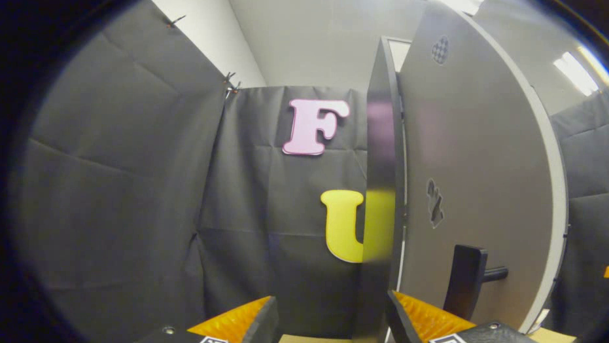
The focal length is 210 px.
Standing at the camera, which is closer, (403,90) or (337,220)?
(403,90)

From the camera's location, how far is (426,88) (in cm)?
25.0

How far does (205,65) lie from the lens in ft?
2.859

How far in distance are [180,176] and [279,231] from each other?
1.588 ft

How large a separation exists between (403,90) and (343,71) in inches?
91.87

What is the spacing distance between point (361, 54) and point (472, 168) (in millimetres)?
2414

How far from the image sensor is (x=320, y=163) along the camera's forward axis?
2.957 feet

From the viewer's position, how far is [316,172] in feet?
2.913

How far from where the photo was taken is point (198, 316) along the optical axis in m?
0.586

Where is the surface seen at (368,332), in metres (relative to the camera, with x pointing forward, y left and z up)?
(0.322, -0.132, -0.410)

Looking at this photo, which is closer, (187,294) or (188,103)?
(187,294)

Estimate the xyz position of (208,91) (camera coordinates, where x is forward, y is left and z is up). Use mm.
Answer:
(931, 505, 474)

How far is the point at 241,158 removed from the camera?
3.061 ft

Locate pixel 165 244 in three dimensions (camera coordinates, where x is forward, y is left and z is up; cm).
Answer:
(58.8, 51.6, -27.2)

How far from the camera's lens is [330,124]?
964 millimetres

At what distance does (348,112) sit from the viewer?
0.981m

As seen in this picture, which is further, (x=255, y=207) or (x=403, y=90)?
(x=255, y=207)

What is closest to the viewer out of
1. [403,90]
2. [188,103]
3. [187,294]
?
[403,90]

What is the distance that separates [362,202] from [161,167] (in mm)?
786

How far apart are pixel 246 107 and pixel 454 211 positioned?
1.089m

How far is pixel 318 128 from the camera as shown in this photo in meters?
0.963

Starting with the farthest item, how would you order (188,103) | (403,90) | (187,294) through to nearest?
(188,103) → (187,294) → (403,90)

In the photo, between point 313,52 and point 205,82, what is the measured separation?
167.4 cm
